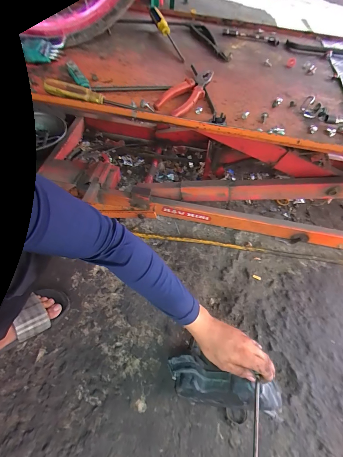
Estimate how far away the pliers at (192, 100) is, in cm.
50.4
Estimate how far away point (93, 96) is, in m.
0.448
